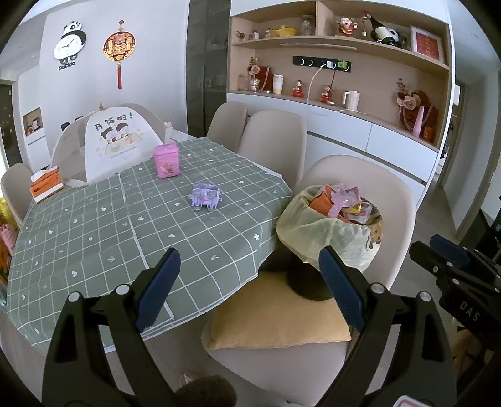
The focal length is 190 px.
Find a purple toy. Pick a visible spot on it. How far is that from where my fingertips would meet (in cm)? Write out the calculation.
Where the fingertips would meet: at (248, 249), depth ≈ 13.1 cm
Purple toy: at (205, 197), depth ≈ 43.0 cm
Forward = object depth - fingertip depth = 43.0 - 13.1 = 29.9 cm
Right of the fingertips ≈ -9.7 cm
Down from the fingertips ≈ -4.0 cm
Total distance = √(forward² + right² + down²) = √(29.9² + (-9.7)² + (-4.0)²) = 31.7 cm
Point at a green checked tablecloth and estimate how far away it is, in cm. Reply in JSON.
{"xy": [125, 219], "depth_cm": 39.5}
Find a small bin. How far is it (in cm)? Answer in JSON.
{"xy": [335, 237], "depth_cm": 34.1}
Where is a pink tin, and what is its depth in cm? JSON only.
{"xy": [165, 159], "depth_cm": 52.4}
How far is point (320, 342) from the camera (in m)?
0.409
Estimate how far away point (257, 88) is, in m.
1.489
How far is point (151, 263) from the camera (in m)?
0.308
